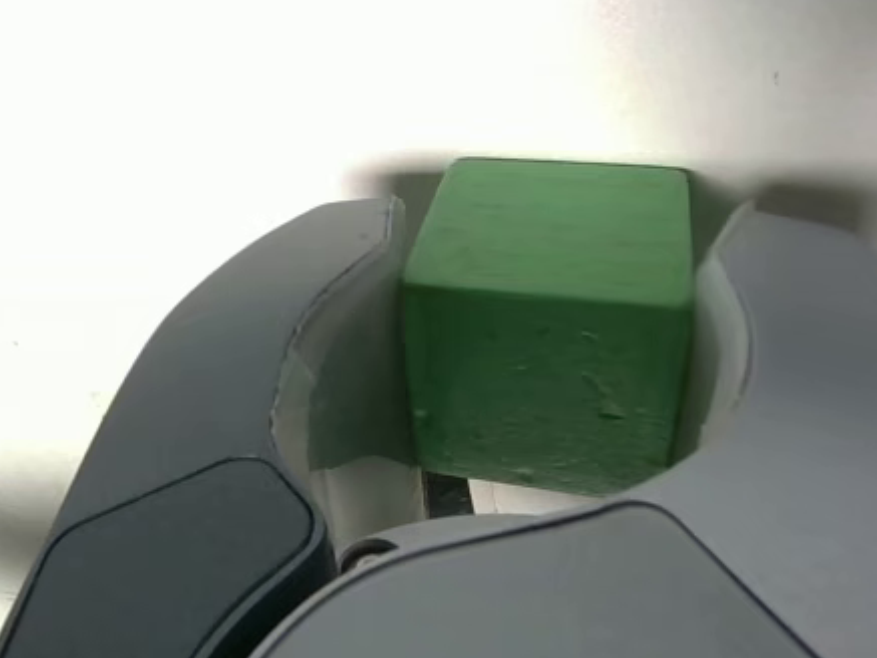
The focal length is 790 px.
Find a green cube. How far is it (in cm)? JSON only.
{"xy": [546, 297], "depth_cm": 10.3}
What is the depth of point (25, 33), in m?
0.152
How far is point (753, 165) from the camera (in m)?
0.128
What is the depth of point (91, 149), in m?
0.164
